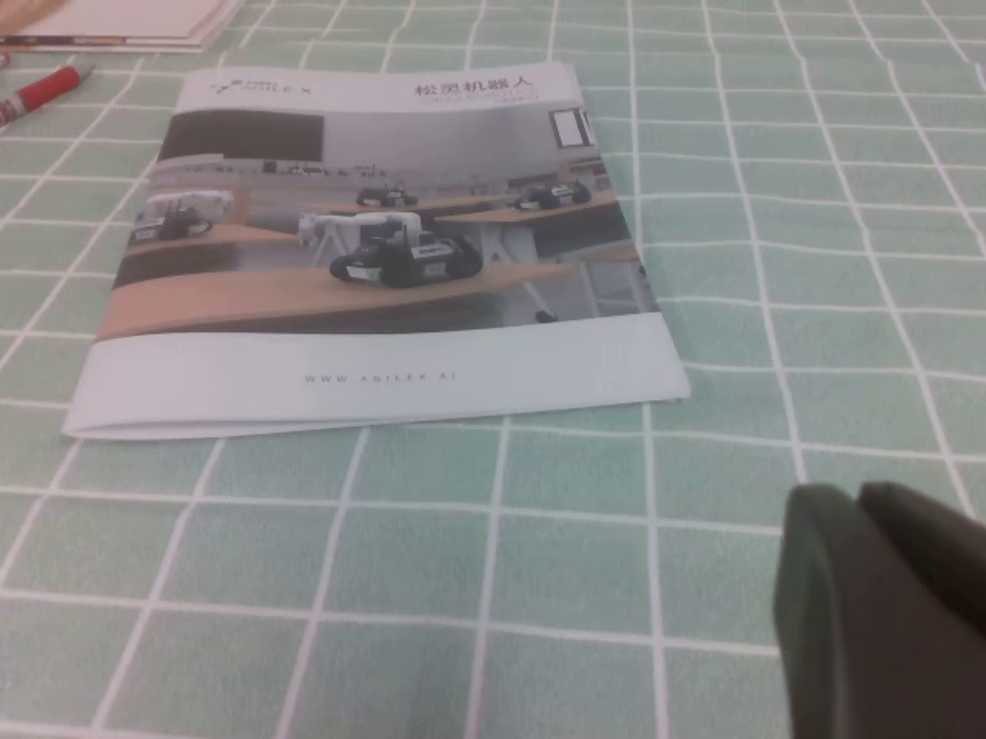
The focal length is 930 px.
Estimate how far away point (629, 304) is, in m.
0.364
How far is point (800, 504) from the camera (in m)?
0.111
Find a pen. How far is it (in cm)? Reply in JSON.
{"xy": [28, 99], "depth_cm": 51.0}
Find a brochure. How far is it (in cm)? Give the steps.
Pixel: (361, 250)
Opposite edges: (122, 259), (625, 223)
Apparent span = sqrt((625 - 122)**2 + (259 - 223)**2) = 504 px
Real span ~ 21.3 cm
Depth = focal length * real span / apparent span = 930 * 21.3 / 504 = 39.3 cm
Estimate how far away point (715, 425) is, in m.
0.316
